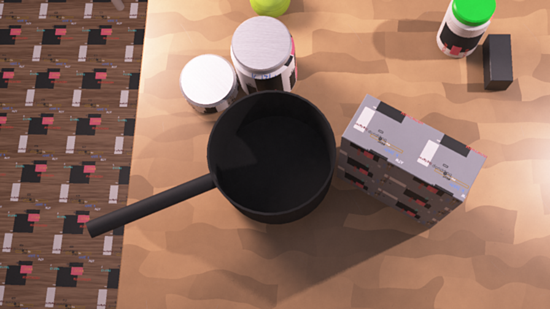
**distance camera the can located at (x=209, y=83)
Measure in inches. Return JSON.**
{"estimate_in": 34.3}

**How far is the box located at (x=497, y=62) from me, looking through this camera? Measure in inches. Return JSON.**
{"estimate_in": 33.4}

**How far does the camera sit from the jar located at (x=464, y=26)? Measure in inches. Return JSON.**
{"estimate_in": 31.5}

**Estimate the distance from the camera to point (x=247, y=73). Measure in inches. Return JSON.**
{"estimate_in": 31.7}

**How far off is point (x=214, y=179) from whoever took this picture? Measure in inches. Return JSON.**
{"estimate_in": 30.4}

**Let me know whether point (x=5, y=126) is farther from the camera than 100in. Return JSON.**
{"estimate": false}

